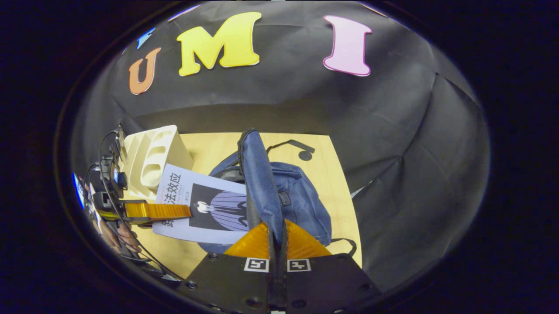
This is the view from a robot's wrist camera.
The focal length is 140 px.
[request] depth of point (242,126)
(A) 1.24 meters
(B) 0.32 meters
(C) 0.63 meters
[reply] (C)
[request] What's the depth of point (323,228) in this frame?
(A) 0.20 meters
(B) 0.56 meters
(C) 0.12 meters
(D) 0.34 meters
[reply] (D)
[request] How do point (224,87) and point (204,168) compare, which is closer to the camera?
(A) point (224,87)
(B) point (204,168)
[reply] (A)
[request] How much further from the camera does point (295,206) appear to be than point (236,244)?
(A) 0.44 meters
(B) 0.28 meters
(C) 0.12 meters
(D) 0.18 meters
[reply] (B)
